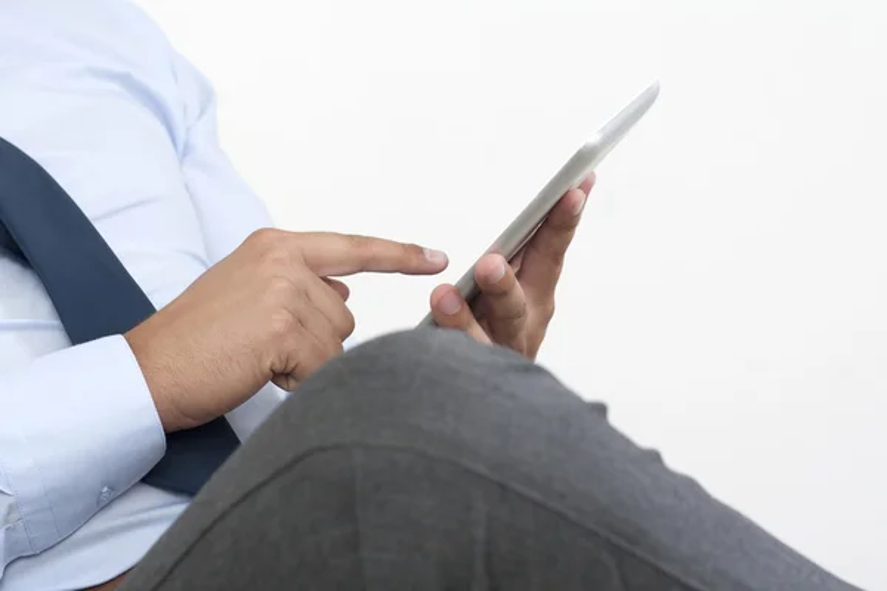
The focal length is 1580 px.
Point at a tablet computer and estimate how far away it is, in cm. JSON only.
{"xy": [559, 186], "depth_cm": 89.1}
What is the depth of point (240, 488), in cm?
69.7
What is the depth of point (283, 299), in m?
0.93
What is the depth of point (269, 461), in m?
0.70
